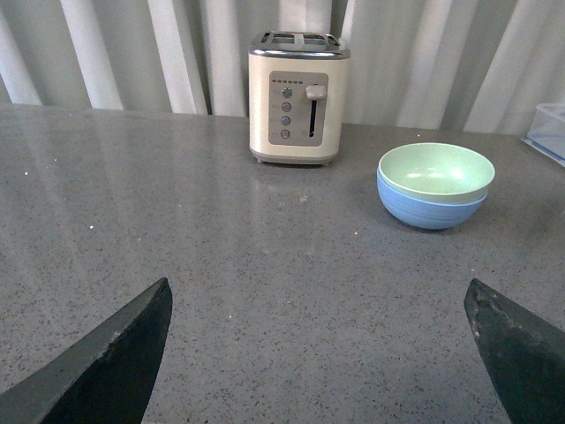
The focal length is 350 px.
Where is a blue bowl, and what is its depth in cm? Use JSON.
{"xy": [418, 212], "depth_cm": 41.5}
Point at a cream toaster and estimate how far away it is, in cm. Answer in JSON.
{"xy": [298, 70], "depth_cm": 49.4}
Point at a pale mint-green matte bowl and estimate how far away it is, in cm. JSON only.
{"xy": [438, 172], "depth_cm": 50.2}
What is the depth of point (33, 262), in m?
0.374
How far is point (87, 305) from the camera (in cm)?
32.7
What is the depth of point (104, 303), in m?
0.329
